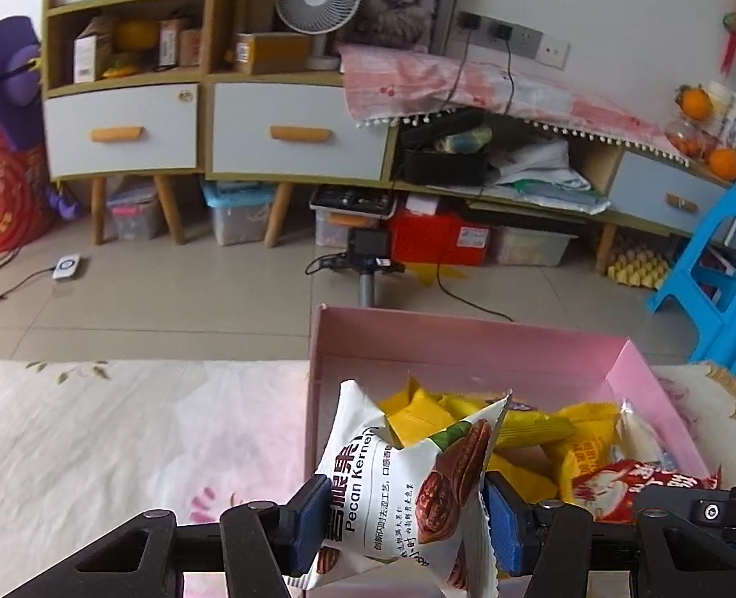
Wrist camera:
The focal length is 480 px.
<question>What depth does the camera see the point at (57, 225) at (cm)?</question>
<answer>111.0 centimetres</answer>
<question>What's the z-distance of the point at (61, 177) from the camera (cm)?</question>
<answer>90.5 centimetres</answer>
<question>is the point at (25, 398) further away than 40 centimetres from cam
(Y/N)</question>
<answer>N</answer>
